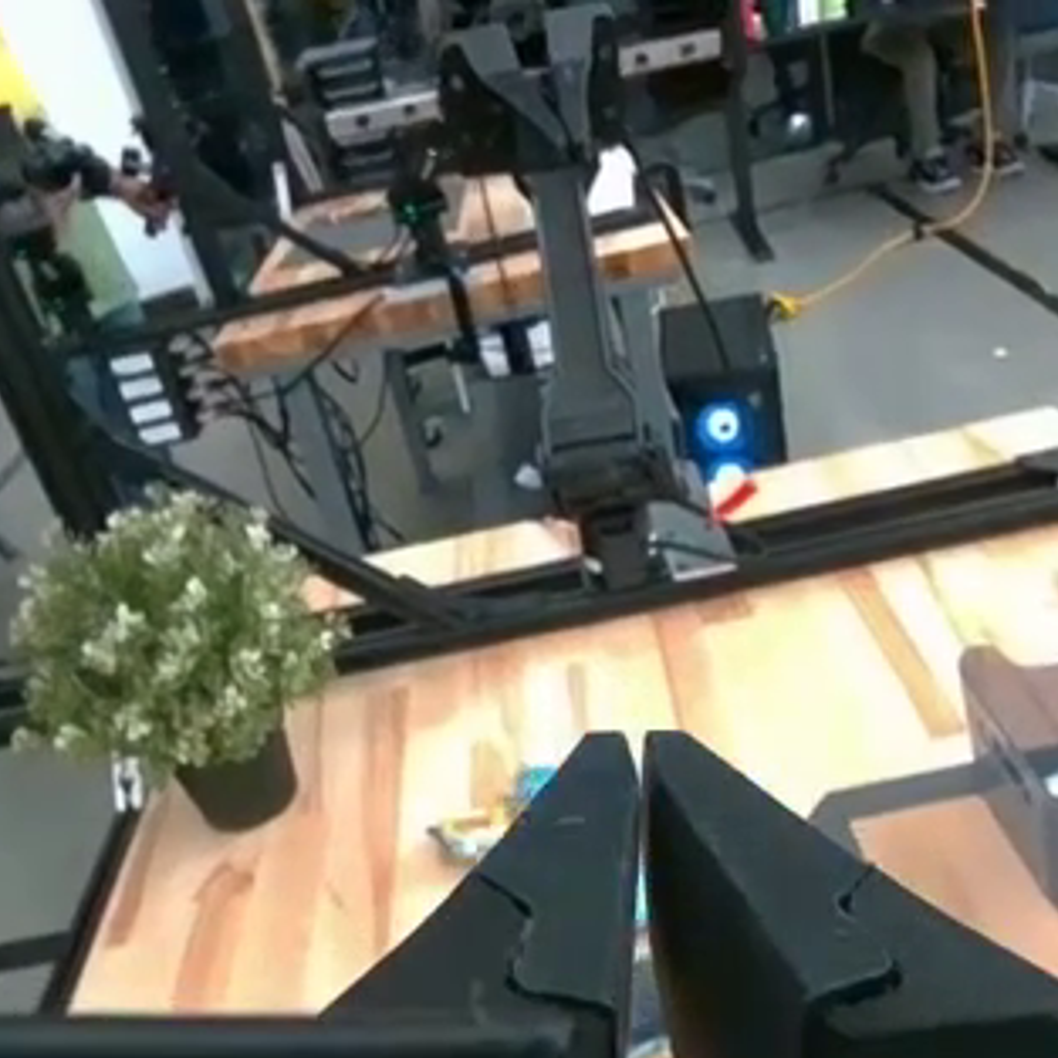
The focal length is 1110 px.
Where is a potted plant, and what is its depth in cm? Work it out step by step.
Pixel: (170, 640)
Opposite edges: (22, 603), (310, 692)
Size in the image = √((310 − 22)² + (692 − 603)²) = 301 px
Actual size ≈ 17.0 cm
Depth = focal length × actual size / size in the image = 1110 × 17.0 / 301 = 62.7 cm
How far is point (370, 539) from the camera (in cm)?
203.1
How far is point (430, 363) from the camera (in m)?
3.104
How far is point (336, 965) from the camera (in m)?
0.601
